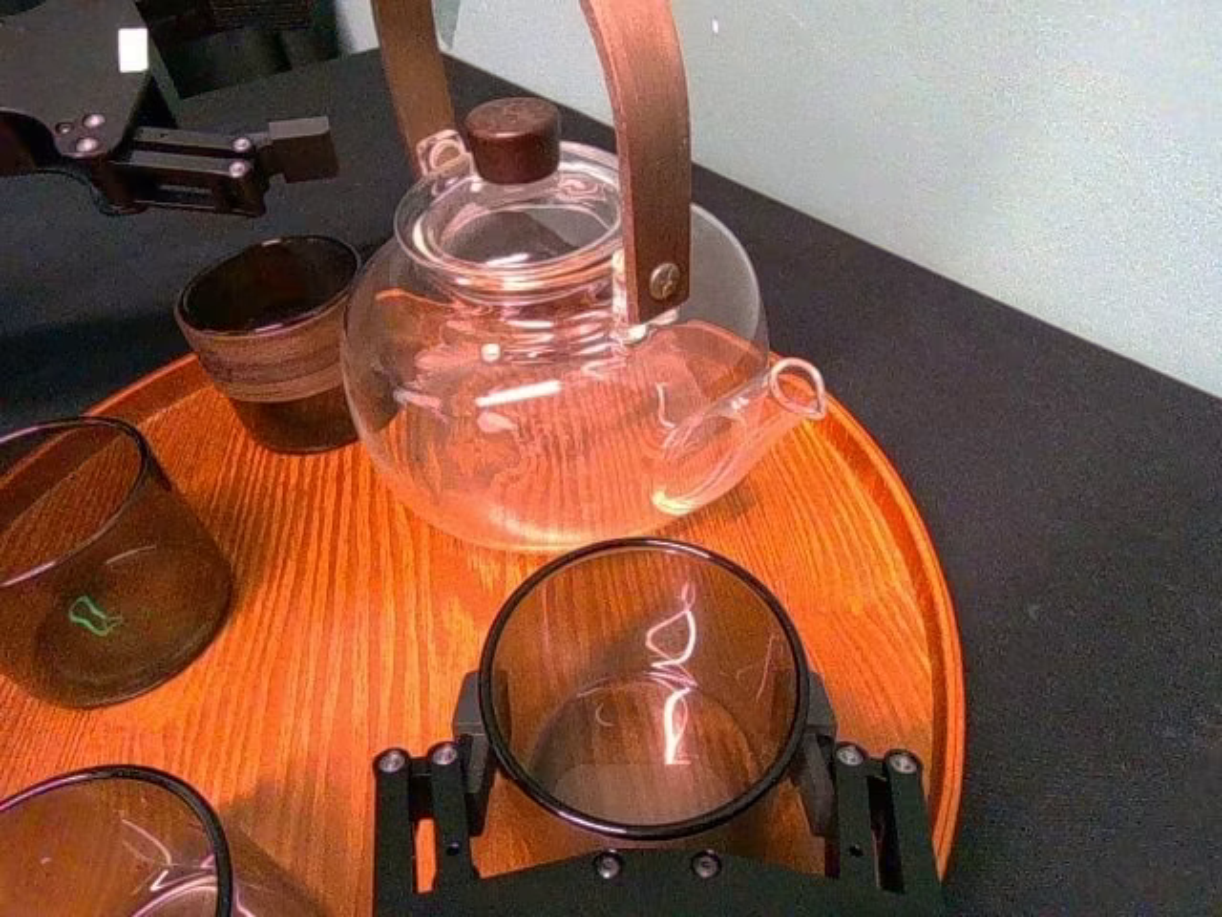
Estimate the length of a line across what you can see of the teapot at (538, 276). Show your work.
True span ≈ 12.6 cm
Opposite edges: (361, 276), (755, 276)
Span in pixels = 755 - 361 = 394 px
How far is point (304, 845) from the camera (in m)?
0.190
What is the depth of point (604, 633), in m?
0.192
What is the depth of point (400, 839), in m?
0.139
